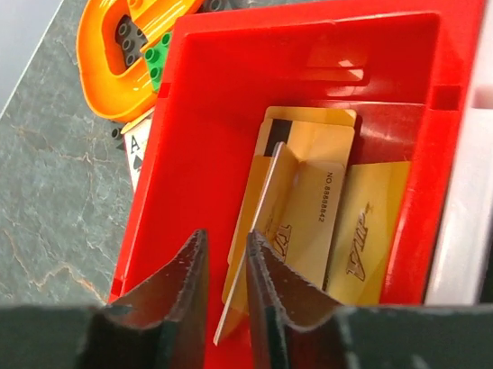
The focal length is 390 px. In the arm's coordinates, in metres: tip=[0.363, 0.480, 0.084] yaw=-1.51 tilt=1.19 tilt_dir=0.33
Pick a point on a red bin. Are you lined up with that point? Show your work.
Red bin: pixel (367, 54)
Spot straight below the gripper: (290, 247)
Error right in the picture: about 0.055 m
Error up in the picture: about 0.065 m
Picture right, in the arm's axes = (cos(yaw), sin(yaw)) = (cos(-1.51), sin(-1.51)) = (0.061, -0.998)
Picture up, in the arm's axes = (-sin(yaw), cos(yaw)) = (0.998, 0.061)
Move = error right * picture right + error up * picture up = 0.055 * (0.061, -0.998) + 0.065 * (0.998, 0.061) = (0.068, -0.051) m
Goal = tip + move = (0.363, 0.480) + (0.068, -0.051) = (0.431, 0.429) m
Length of the move = sqrt(0.068^2 + (-0.051)^2) = 0.085 m
Lined up (within 0.02 m)? 0.085 >= 0.02, so no
